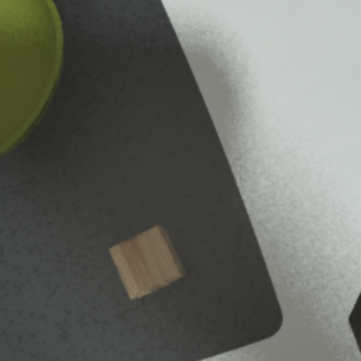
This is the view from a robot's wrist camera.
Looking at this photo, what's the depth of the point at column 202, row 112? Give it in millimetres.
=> ~221 millimetres
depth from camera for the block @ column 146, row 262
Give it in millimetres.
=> ~187 millimetres
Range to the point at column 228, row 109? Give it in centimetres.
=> ~22.0 centimetres
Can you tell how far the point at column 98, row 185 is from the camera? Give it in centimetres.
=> ~22.0 centimetres
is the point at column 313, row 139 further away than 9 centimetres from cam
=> yes
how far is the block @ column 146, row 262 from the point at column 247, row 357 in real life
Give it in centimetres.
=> ~6.5 centimetres
